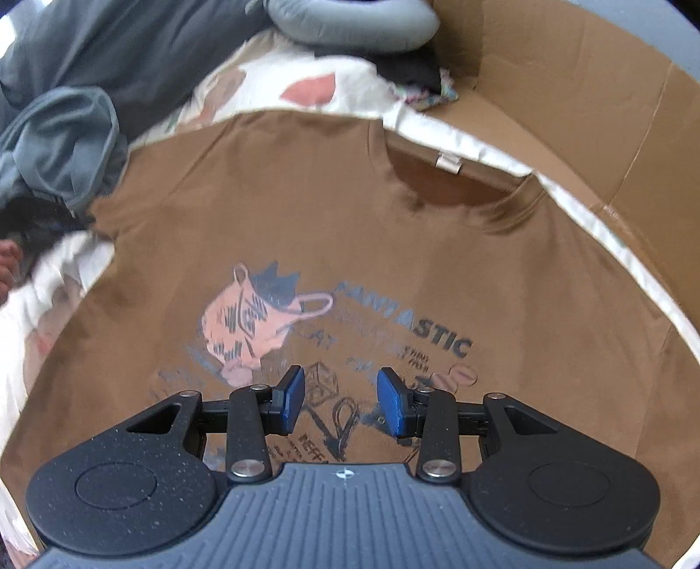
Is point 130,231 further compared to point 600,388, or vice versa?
point 130,231

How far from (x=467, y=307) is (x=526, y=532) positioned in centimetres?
21.8

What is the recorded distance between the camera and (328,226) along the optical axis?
0.291 metres

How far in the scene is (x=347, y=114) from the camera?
34.8 cm

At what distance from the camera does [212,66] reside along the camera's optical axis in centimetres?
40.1

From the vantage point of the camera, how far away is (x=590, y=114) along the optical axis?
243mm

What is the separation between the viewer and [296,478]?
0.171ft

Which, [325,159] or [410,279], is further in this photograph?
[325,159]

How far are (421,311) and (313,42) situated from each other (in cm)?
39.9

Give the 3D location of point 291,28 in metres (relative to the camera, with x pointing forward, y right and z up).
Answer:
(0.336, -0.074, 0.376)

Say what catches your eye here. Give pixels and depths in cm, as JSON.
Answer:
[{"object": "grey padded cushion", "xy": [350, 22], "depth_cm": 31.0}, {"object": "brown T-shirt", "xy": [306, 210], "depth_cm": 30.2}]

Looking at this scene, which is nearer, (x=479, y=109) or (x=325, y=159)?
(x=325, y=159)

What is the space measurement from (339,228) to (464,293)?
0.123m

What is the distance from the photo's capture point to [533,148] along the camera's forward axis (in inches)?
13.07

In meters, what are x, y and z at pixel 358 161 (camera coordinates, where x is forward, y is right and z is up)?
(0.316, 0.014, 0.140)

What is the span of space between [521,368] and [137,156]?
22.53 inches

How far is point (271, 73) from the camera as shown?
36.1 centimetres

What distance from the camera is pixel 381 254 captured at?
10.71 inches
